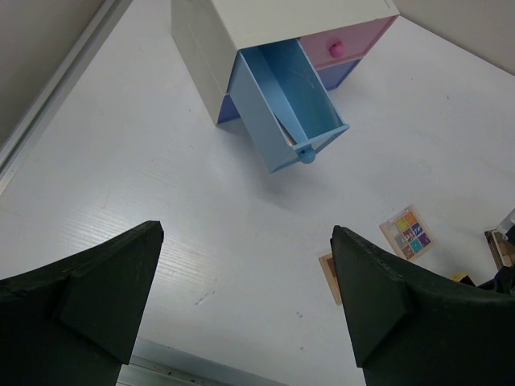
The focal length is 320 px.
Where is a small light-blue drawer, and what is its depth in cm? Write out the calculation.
Position in the image: (290, 117)
Edges: (244, 123), (320, 82)
Apparent size = sqrt((320 - 244)^2 + (123 - 82)^2) = 86 px
Real size: about 9.4 cm
Distance = focal length * real size / apparent size = 320 * 9.4 / 86 = 35.0 cm
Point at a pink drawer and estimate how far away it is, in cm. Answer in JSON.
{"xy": [327, 48], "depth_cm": 39.3}
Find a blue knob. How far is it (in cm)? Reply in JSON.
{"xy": [306, 156], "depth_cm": 33.7}
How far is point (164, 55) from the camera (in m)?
0.468
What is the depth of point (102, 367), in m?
0.097
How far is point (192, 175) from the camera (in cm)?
42.6
